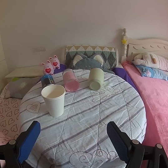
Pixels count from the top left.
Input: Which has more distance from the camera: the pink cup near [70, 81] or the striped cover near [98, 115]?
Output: The pink cup
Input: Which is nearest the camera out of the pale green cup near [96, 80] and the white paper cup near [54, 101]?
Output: The white paper cup
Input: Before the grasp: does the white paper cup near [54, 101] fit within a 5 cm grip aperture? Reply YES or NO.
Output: NO
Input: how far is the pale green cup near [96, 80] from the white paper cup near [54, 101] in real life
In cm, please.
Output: Roughly 22.4 cm
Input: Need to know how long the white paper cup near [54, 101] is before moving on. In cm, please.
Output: Roughly 10.7 cm
